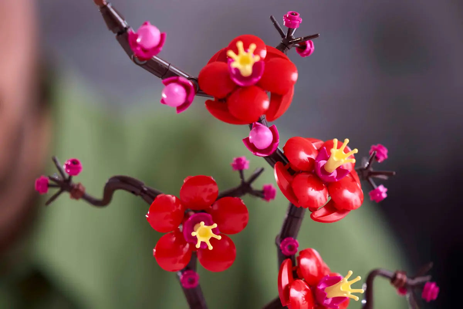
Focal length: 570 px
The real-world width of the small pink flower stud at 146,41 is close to 1.5 centimeters.
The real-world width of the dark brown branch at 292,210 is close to 0.8 centimeters.
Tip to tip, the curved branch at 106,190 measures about 5.7 centimeters.
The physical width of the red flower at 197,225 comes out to 4.8 centimeters.
